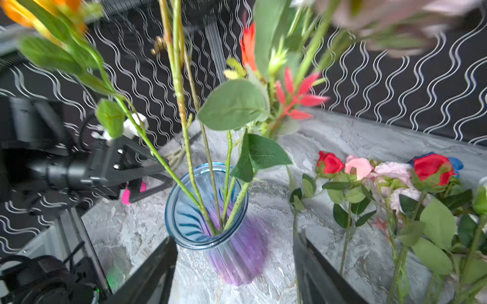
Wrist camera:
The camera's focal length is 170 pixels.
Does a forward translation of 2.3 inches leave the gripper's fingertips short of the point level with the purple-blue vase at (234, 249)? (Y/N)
Y.
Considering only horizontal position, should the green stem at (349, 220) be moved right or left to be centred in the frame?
Left.
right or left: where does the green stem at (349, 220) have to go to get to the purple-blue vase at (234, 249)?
Left.
